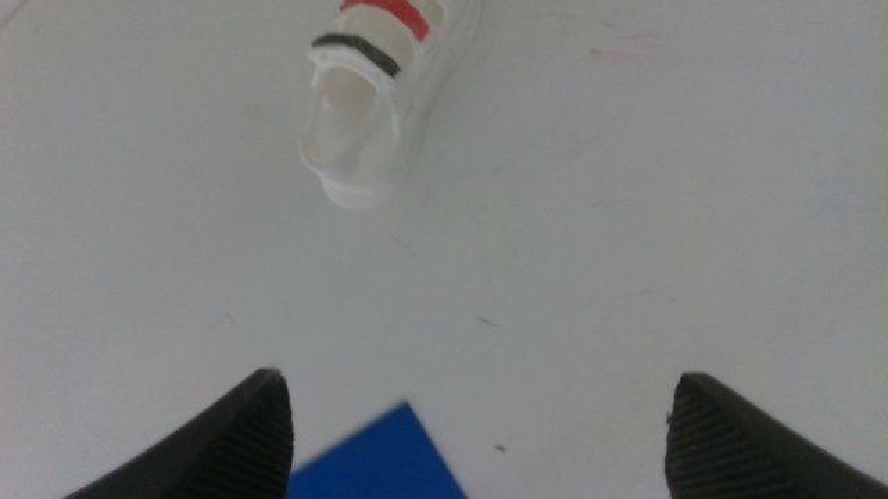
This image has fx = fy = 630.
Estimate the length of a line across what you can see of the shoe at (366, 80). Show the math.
Actual span ~ 6.0 cm
Edge pixels: (310, 53), (427, 110)
Apparent span = sqrt((427 - 310)**2 + (110 - 53)**2) = 130 px
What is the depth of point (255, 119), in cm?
32.2
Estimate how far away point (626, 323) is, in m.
0.28
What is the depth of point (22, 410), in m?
0.36
